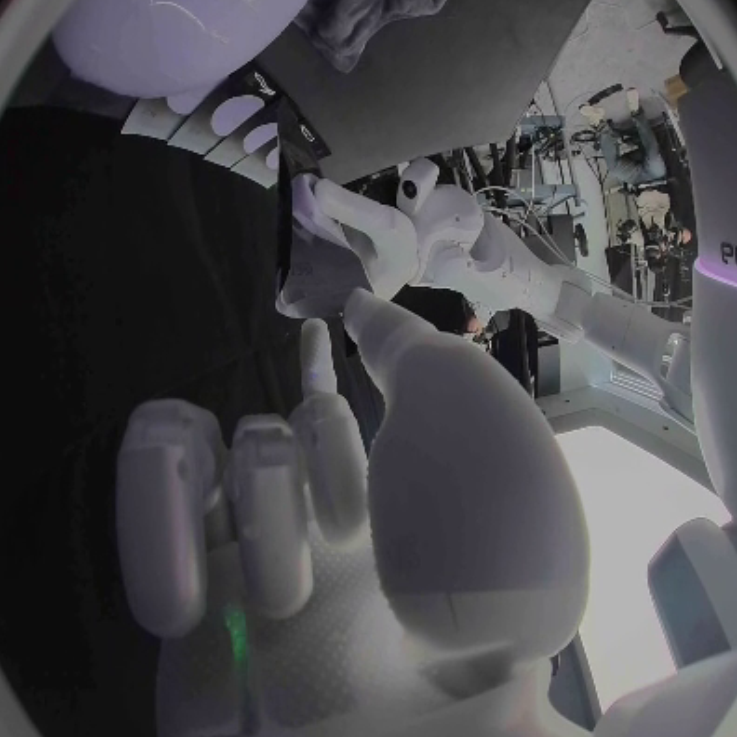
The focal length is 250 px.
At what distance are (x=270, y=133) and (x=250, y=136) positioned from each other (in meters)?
0.036

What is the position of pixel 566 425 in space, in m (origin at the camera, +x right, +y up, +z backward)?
(2.015, -0.432, -2.042)

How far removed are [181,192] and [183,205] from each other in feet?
0.117

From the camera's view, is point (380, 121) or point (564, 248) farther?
point (564, 248)

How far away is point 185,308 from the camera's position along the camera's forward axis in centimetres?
61.5

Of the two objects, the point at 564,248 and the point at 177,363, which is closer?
the point at 177,363

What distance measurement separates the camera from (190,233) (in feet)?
2.081

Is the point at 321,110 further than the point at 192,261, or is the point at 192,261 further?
the point at 192,261

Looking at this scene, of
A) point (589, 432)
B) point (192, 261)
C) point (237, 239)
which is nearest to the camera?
point (192, 261)

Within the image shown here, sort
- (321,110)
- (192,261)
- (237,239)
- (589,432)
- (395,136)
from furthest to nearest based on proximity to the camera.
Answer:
(589,432)
(237,239)
(192,261)
(395,136)
(321,110)

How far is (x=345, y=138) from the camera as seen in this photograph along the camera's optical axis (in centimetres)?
45.1

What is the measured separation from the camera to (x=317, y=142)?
1.432ft

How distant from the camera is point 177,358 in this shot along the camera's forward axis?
0.579 m

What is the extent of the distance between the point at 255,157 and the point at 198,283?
0.424m

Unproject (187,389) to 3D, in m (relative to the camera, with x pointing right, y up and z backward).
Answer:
(-0.513, -0.041, -0.601)

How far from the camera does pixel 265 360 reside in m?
0.987

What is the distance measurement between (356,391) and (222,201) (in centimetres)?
145.6

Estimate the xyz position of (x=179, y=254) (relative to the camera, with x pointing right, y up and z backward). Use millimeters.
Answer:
(-554, 278, -594)

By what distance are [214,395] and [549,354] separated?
320.3cm

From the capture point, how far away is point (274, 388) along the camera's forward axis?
3.387ft

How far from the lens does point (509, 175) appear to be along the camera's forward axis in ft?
2.056

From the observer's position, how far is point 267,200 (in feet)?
3.549

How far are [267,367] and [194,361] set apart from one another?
14.45 inches
